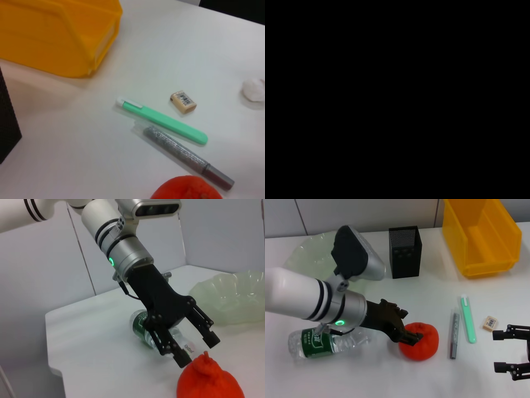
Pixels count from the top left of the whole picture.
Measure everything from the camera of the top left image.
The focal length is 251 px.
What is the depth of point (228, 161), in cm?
30.6
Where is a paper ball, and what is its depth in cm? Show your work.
Position in the image: (254, 89)
Endpoints: (253, 78), (253, 101)
Apparent size = 101 - 78 = 23 px
True size ≈ 3.4 cm
Distance from the camera = focal length · true size / apparent size = 251 · 3.4 / 23 = 37.1 cm
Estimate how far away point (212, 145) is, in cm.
32.0
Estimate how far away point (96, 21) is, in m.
0.41
